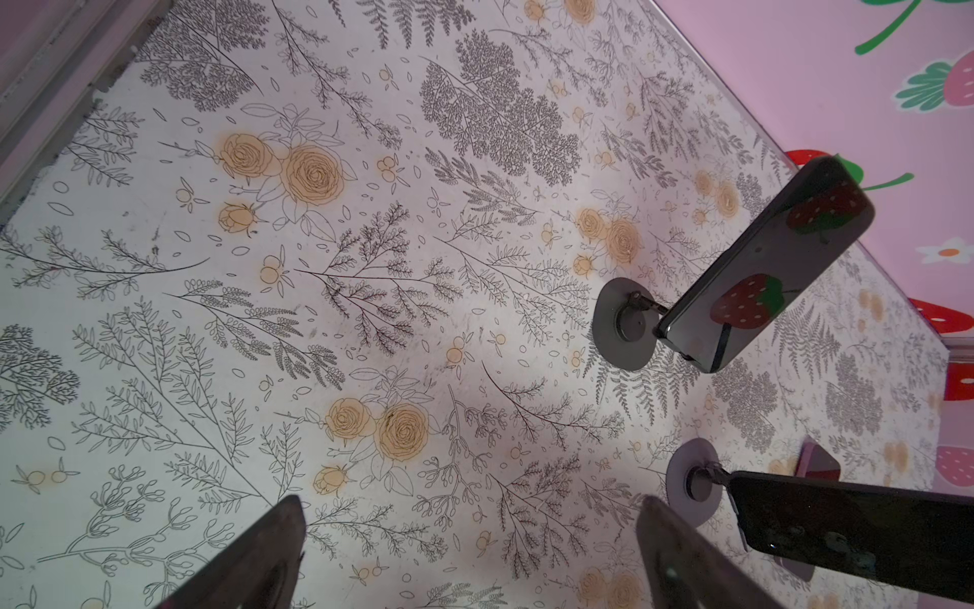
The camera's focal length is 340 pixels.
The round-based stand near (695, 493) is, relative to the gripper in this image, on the right.
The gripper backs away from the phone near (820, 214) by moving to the left.
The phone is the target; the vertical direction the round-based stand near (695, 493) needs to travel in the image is up.
